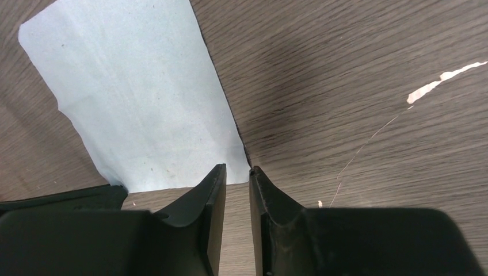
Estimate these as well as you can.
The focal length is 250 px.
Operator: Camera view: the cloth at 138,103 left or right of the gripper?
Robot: Left.
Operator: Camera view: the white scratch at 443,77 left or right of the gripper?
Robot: Right.
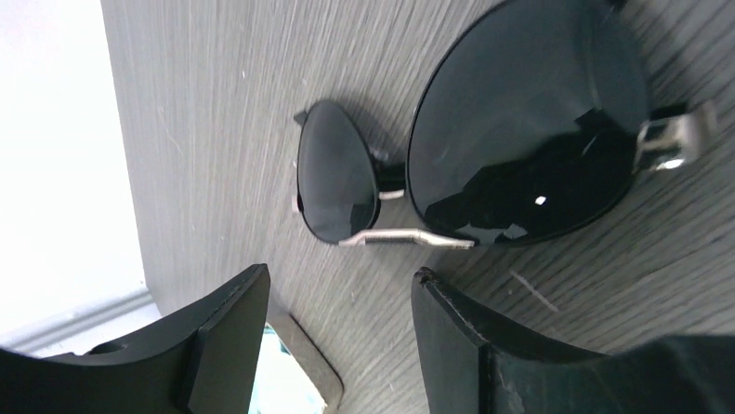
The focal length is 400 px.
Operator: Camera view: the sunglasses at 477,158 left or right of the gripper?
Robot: Right.
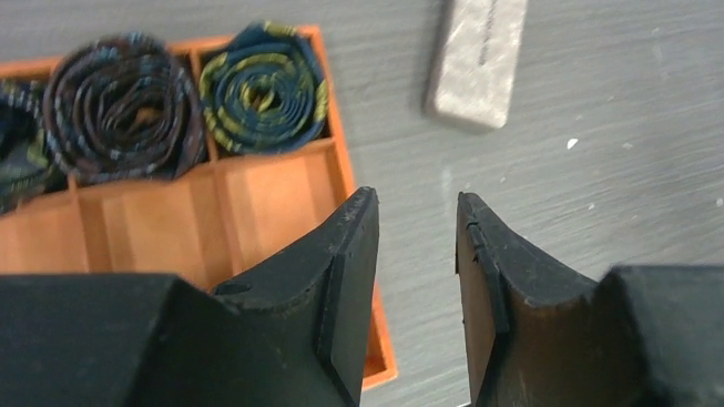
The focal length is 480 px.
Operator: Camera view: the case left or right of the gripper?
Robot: Right.
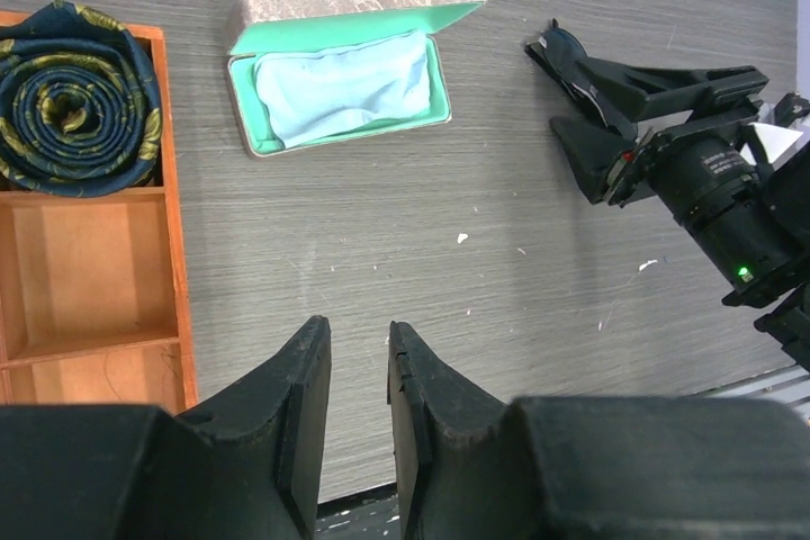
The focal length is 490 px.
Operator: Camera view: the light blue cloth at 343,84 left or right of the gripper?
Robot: Left.
